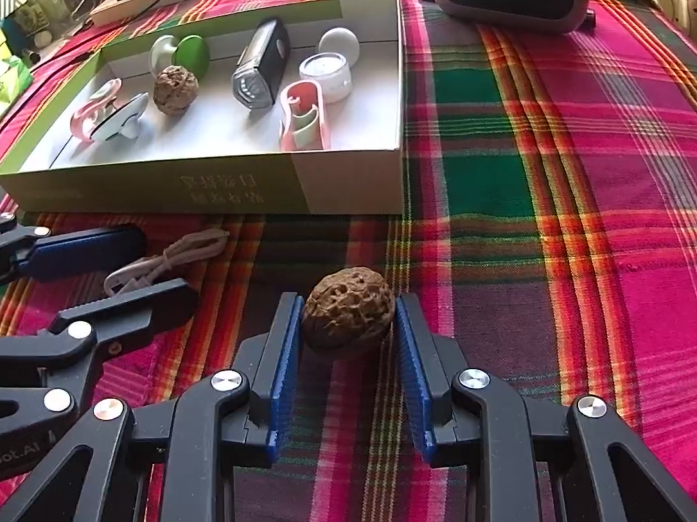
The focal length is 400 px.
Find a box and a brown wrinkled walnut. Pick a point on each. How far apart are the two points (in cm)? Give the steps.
Box: pixel (217, 158), depth ≈ 14.1 cm
Brown wrinkled walnut: pixel (349, 312), depth ≈ 10.6 cm
Gap across the image ≈ 6.7 cm
Depth gap = 14.1 − 10.6 = 3.5 cm
Total distance = √(gap across the image² + depth gap²) = √(6.7² + 3.5²) = 7.6 cm
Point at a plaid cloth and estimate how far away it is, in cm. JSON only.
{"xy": [606, 228], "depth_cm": 13.7}
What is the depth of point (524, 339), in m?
0.117
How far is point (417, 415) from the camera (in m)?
0.078
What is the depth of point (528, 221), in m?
0.146
